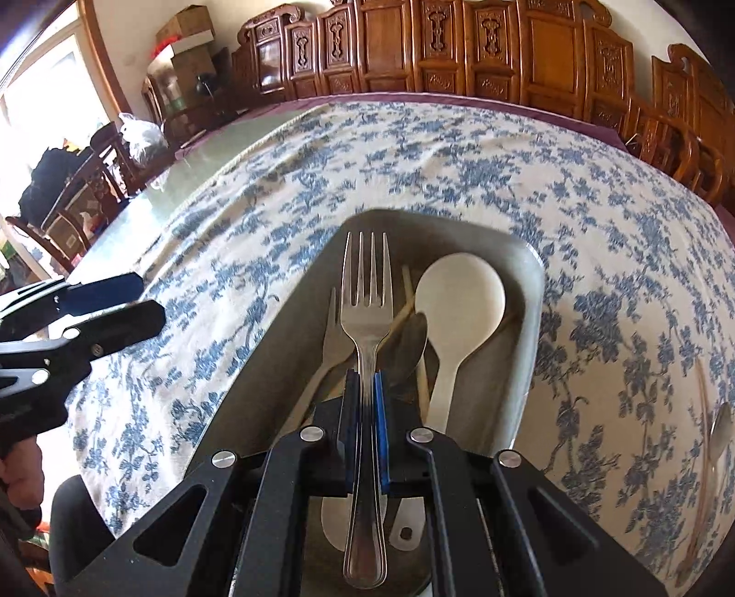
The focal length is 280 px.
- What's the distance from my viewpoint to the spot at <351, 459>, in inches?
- 2.9 inches
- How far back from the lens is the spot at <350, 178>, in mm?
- 303 millimeters
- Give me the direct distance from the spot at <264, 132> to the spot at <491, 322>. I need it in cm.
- 61.7 centimeters
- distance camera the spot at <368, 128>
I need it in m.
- 0.401 meters
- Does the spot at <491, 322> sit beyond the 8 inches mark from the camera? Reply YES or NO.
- NO
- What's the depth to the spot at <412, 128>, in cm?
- 37.8 centimeters
